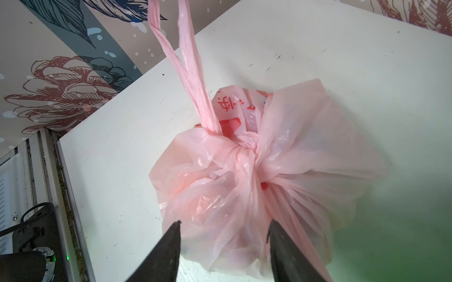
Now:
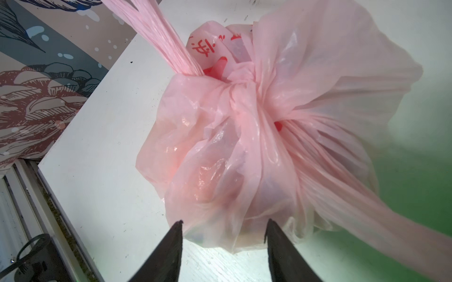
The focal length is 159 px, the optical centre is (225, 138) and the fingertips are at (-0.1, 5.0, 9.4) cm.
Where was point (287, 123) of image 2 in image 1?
[271, 185]
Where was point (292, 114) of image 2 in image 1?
[276, 180]
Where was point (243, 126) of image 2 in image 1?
[240, 179]
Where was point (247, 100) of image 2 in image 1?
[246, 166]
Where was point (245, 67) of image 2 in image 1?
[251, 137]
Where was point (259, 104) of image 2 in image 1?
[253, 171]
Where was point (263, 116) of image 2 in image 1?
[254, 181]
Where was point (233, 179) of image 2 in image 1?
[223, 214]
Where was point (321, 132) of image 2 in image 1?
[295, 200]
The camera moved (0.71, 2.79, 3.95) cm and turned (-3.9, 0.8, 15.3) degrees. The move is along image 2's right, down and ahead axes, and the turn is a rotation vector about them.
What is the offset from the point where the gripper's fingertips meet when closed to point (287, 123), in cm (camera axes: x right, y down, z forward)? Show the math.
Match in image 1: (271, 185)
Lens distortion: small, but non-square pixels can throw off triangulation
Depth ≈ 11.8 cm
Right of the camera = (x − centre x) × depth / focal length = (287 − 225) × 11.8 / 159 = 4.6 cm
Down from the camera = (y − centre y) × depth / focal length = (123 − 138) × 11.8 / 159 = -1.1 cm
Offset = (right, down, depth) − fingertips = (4.6, -1.1, 11.8) − (-0.1, 5.0, 9.4) = (4.7, -6.1, 2.4) cm
If I closed now, would that point be between the fingertips? no
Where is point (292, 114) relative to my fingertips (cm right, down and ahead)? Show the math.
Match in image 1: (276, 180)
Lens distortion: small, but non-square pixels can throw off triangulation
Depth ≈ 11.6 cm
Right of the camera = (x − centre x) × depth / focal length = (292 − 225) × 11.6 / 159 = 4.9 cm
Down from the camera = (y − centre y) × depth / focal length = (114 − 138) × 11.6 / 159 = -1.8 cm
Offset = (right, down, depth) − fingertips = (4.9, -1.8, 11.6) − (-0.1, 5.0, 9.4) = (5.0, -6.8, 2.2) cm
If I closed now, would that point be between the fingertips? no
